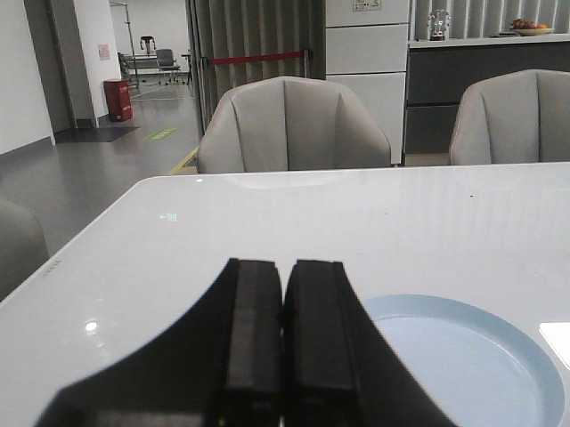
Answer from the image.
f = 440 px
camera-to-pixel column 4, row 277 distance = 68.3 centimeters
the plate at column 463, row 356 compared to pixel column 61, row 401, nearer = Pixel column 61, row 401
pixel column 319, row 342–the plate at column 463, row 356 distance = 34.9 centimeters
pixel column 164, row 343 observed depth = 7.7 centimeters
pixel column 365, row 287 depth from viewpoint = 48.7 centimeters
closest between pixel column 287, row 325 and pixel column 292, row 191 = Pixel column 287, row 325
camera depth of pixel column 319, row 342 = 8.1 centimeters
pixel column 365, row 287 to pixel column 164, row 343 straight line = 43.2 centimeters
